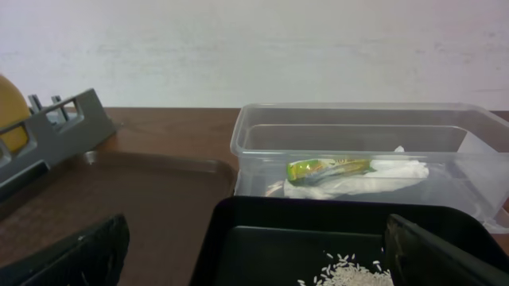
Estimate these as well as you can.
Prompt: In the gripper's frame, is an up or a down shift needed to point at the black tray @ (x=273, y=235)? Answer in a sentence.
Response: For pointing at the black tray @ (x=273, y=235), the required vertical shift in the gripper frame is down.

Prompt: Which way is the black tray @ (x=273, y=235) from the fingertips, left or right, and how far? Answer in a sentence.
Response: To be in line with the black tray @ (x=273, y=235), the fingertips should slide 2 centimeters right.

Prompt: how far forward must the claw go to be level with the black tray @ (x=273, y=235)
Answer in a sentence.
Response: The along-axis distance from the fingertips to the black tray @ (x=273, y=235) works out to 15 centimeters.

